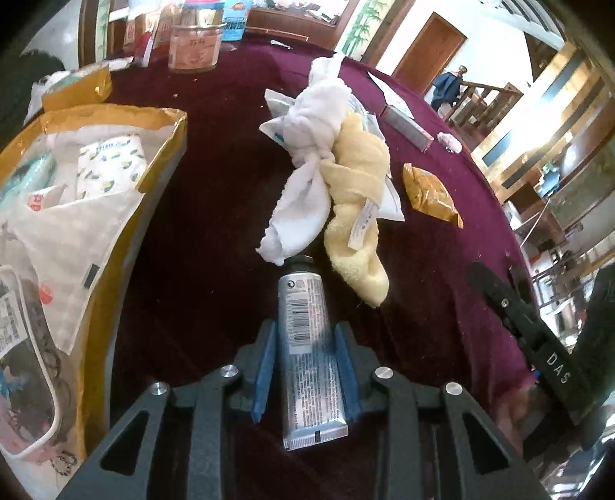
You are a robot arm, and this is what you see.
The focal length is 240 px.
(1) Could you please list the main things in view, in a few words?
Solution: Tube, knotted towels, padded mailer, jars, golden wrapper, small box, gripper.
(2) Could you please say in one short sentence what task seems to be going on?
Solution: The gripper seems to be picking up or placing a tube on a cloth-covered table.
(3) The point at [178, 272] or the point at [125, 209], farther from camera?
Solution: the point at [178, 272]
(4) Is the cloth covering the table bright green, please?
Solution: No, it's dark purple.
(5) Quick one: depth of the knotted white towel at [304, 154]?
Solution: 163 millimetres
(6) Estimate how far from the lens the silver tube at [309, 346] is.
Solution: 108 millimetres
